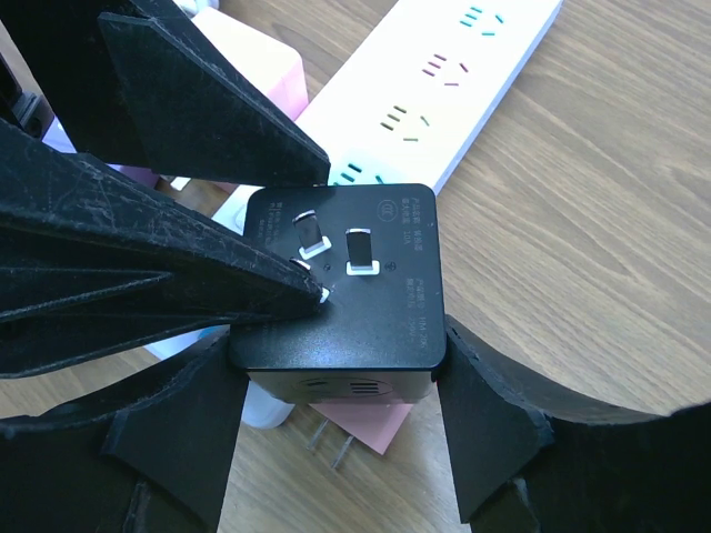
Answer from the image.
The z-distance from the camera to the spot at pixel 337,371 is 12 centimeters.
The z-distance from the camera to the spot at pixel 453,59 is 24 centimeters.
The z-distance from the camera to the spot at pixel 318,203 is 14 centimeters.
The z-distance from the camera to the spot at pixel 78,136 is 13 centimeters.
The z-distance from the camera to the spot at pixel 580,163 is 25 centimeters.
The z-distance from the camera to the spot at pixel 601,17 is 29 centimeters.
